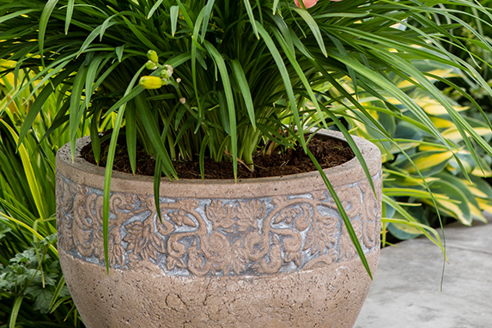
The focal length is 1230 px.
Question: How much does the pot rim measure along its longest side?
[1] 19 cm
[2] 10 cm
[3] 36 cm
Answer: 3

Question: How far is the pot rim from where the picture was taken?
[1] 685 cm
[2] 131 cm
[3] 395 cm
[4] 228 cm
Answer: 2

